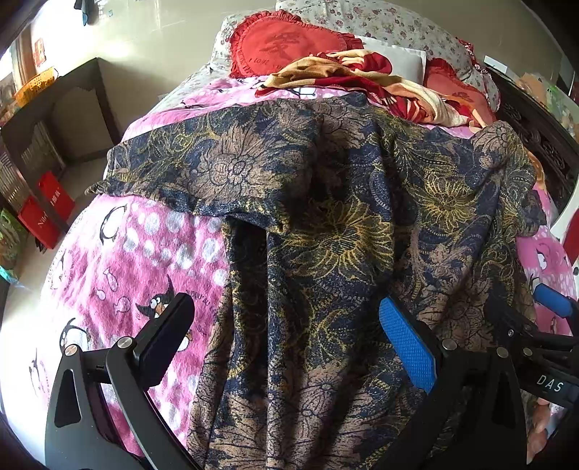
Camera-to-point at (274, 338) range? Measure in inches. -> 5.1 inches.
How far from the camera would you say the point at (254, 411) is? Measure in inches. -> 4.4 inches.
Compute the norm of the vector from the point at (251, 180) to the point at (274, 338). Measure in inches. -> 4.5 inches.
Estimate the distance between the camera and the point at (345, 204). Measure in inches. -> 7.5 inches.
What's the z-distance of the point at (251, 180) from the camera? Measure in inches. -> 6.5 inches.
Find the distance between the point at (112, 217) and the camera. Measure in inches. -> 7.3 inches.
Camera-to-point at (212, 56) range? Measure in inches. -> 25.0 inches.
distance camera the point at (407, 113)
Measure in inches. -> 10.8 inches.
